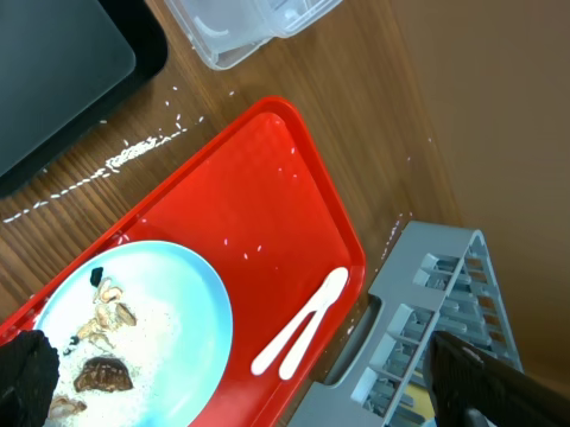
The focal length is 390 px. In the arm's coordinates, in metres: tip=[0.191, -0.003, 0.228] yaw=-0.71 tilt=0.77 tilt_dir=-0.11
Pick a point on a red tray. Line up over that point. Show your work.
Red tray: pixel (246, 205)
Going straight down, the gripper lands at: (34, 244)
Offset right in the image ≈ 0.202 m
Offset up in the image ≈ 0.026 m
Image right, in the arm's axes = (cos(yaw), sin(yaw)) = (cos(-0.71), sin(-0.71)) = (0.758, -0.652)
Image up, in the arm's axes = (-sin(yaw), cos(yaw)) = (0.652, 0.758)
Move = offset right · image right + offset up · image up = 0.202 · (0.758, -0.652) + 0.026 · (0.652, 0.758) = (0.170, -0.112) m
New position = tip + move = (0.191, -0.003) + (0.170, -0.112) = (0.361, -0.115) m
Length of the move = √(0.170² + (-0.112)²) = 0.204 m
Lined up before moving (within 0.02 m)? 0.204 ≥ 0.02, so no
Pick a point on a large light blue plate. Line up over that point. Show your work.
Large light blue plate: pixel (157, 268)
Going straight down, the gripper lands at: (34, 244)
Offset right in the image ≈ 0.095 m
Offset up in the image ≈ -0.028 m
Image right, in the arm's axes = (cos(yaw), sin(yaw)) = (cos(-0.71), sin(-0.71)) = (0.758, -0.652)
Image up, in the arm's axes = (-sin(yaw), cos(yaw)) = (0.652, 0.758)
Move = offset right · image right + offset up · image up = 0.095 · (0.758, -0.652) + (-0.028) · (0.652, 0.758) = (0.054, -0.083) m
New position = tip + move = (0.191, -0.003) + (0.054, -0.083) = (0.245, -0.086) m
Length of the move = √(0.054² + (-0.083)²) = 0.099 m
Lined up before moving (within 0.02 m)? 0.099 ≥ 0.02, so no
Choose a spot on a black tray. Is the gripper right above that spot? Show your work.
Black tray: pixel (133, 18)
Going straight down, the gripper lands at: (34, 244)
Offset right in the image ≈ 0.068 m
Offset up in the image ≈ 0.176 m
Image right, in the arm's axes = (cos(yaw), sin(yaw)) = (cos(-0.71), sin(-0.71)) = (0.758, -0.652)
Image up, in the arm's axes = (-sin(yaw), cos(yaw)) = (0.652, 0.758)
Move = offset right · image right + offset up · image up = 0.068 · (0.758, -0.652) + 0.176 · (0.652, 0.758) = (0.166, 0.089) m
New position = tip + move = (0.191, -0.003) + (0.166, 0.089) = (0.357, 0.086) m
Length of the move = √(0.166² + 0.089²) = 0.188 m
Lined up (within 0.02 m)? 0.188 ≥ 0.02, so no
